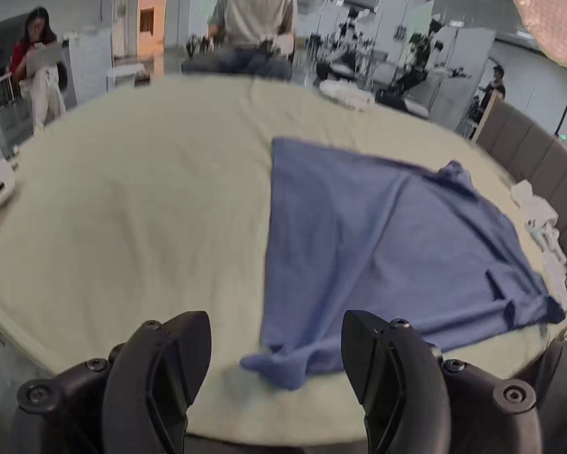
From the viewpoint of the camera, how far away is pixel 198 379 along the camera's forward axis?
3.42 inches

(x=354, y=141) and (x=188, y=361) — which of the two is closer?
(x=188, y=361)

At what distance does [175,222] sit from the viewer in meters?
0.248

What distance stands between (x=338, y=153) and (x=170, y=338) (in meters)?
0.444

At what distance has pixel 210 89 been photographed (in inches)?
24.34

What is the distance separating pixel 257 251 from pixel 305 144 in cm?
27.9

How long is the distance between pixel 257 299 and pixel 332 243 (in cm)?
11.6

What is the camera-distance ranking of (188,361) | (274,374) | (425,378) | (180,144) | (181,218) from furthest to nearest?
(180,144) → (181,218) → (274,374) → (188,361) → (425,378)

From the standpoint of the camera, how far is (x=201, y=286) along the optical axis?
20.2 centimetres

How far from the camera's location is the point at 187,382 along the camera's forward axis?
0.076 meters

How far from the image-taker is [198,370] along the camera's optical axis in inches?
3.49

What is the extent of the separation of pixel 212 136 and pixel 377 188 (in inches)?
12.95

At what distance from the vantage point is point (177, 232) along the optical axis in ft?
0.784

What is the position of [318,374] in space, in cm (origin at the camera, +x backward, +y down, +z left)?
(-16.9, 12.9, -3.1)

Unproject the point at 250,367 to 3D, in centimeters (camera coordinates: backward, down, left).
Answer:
(-14.8, 10.7, 2.4)

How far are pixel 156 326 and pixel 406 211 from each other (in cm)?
38.8

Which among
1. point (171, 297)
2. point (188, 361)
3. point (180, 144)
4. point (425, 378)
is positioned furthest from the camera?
point (180, 144)

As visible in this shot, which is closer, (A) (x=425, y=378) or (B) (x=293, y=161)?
(A) (x=425, y=378)

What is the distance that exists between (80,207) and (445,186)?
71.7 cm

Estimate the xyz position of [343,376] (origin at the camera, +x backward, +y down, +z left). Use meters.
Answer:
(-0.169, 0.134, -0.054)

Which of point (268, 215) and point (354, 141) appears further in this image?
point (354, 141)

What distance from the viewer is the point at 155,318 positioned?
170mm

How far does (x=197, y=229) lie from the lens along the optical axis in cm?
24.7
